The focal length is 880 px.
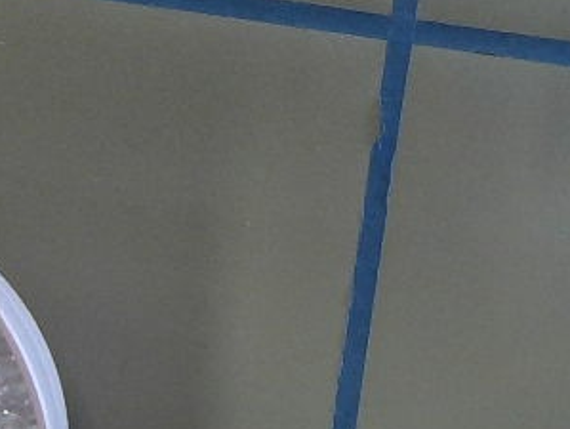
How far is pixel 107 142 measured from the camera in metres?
0.366

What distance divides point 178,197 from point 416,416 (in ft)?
0.438

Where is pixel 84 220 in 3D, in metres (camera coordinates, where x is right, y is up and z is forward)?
(-0.081, -0.002, 0.368)

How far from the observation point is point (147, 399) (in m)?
0.368

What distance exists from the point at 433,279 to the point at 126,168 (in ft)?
0.437

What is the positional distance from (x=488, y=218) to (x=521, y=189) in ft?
0.058

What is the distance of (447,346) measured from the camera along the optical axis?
14.14 inches

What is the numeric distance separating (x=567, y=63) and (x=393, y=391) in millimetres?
152

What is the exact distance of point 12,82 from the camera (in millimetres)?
368

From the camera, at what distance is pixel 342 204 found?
0.360 m

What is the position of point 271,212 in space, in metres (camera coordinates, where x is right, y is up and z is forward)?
(-0.005, 0.001, 0.363)

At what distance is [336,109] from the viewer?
14.15 inches

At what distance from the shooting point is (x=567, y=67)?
0.352 m

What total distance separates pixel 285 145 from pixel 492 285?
103 mm

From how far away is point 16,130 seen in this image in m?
0.369

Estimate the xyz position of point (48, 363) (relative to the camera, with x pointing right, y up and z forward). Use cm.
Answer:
(-8.0, -5.0, 30.6)

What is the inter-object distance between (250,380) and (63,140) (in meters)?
0.124

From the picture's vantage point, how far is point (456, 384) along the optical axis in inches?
14.16
